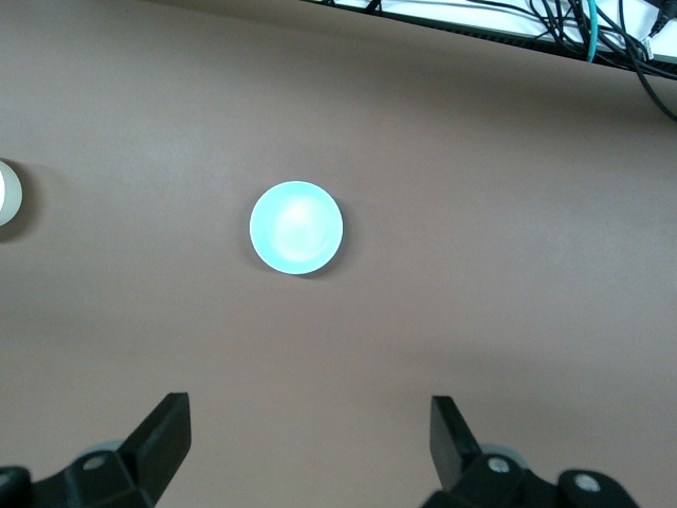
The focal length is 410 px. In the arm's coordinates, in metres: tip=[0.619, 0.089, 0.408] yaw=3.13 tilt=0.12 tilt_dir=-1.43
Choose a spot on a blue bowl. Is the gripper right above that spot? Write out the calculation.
Blue bowl: pixel (295, 227)
Where the gripper would land: (336, 297)
Offset right in the image: about -0.054 m
Offset up in the image: about 0.100 m
Image right, in the arm's axes = (cos(yaw), sin(yaw)) = (cos(3.13), sin(3.13)) = (-1.000, 0.012)
Image up, in the arm's axes = (-sin(yaw), cos(yaw)) = (-0.012, -1.000)
Move = offset right * image right + offset up * image up = -0.054 * (-1.000, 0.012) + 0.100 * (-0.012, -1.000) = (0.053, -0.101) m
Goal = tip + move = (0.619, 0.089) + (0.053, -0.101) = (0.672, -0.012) m
Length of the move = sqrt(0.053^2 + (-0.101)^2) = 0.114 m
Lined up (within 0.02 m)? 0.114 >= 0.02, so no
